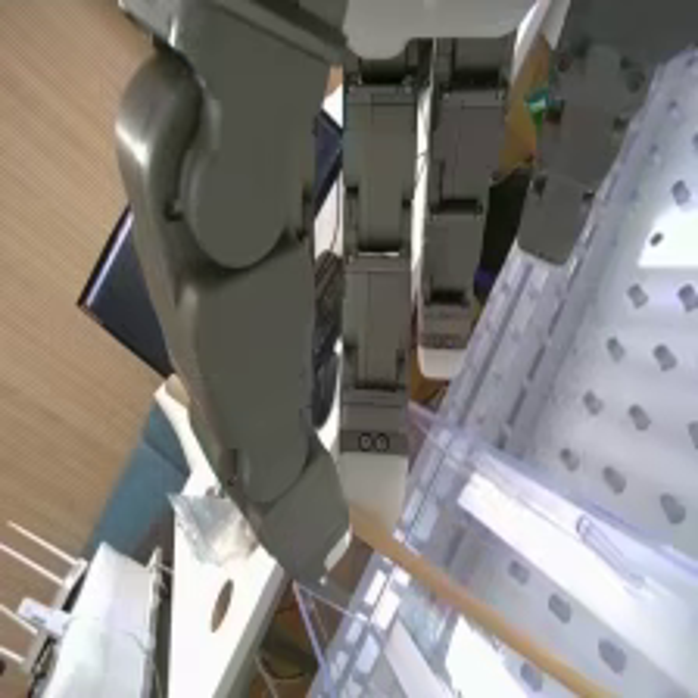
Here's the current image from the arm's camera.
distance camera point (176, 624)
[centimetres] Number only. 76.9
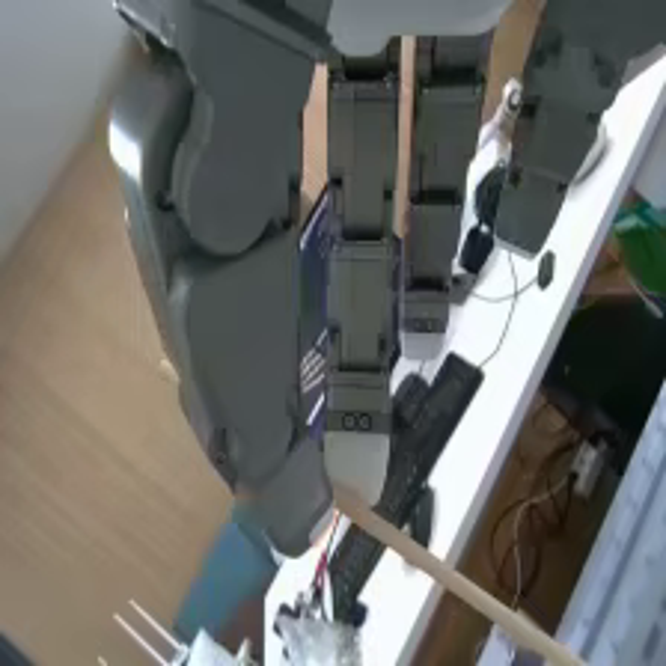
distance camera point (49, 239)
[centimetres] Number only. 246.0
